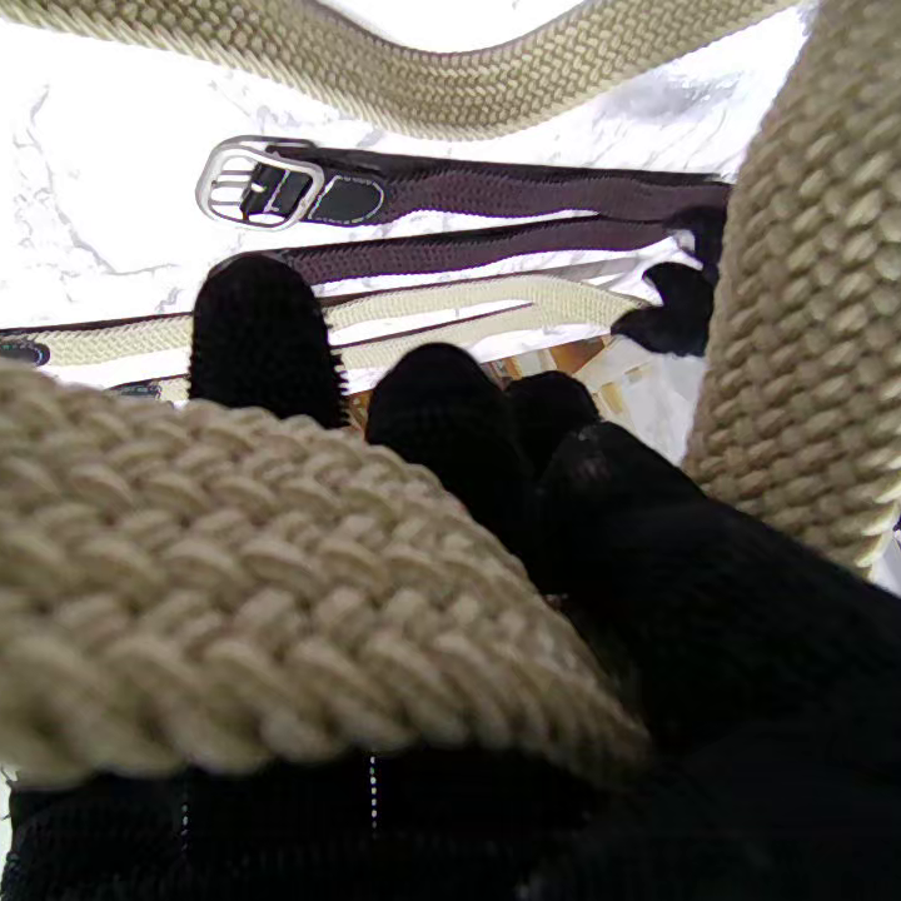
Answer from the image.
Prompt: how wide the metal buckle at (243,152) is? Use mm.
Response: 46

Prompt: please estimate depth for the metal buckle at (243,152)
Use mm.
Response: 247

